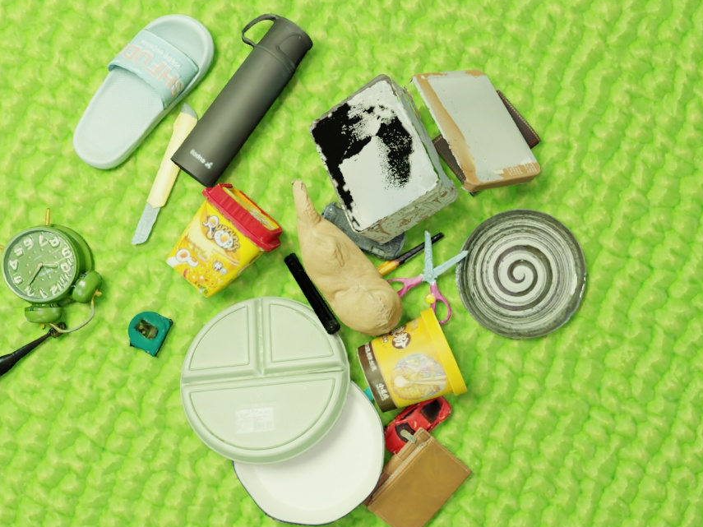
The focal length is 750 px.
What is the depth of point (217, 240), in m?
0.940
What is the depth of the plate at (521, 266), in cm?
103.8
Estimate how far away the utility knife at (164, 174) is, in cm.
103.9
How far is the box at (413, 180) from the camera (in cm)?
97.3
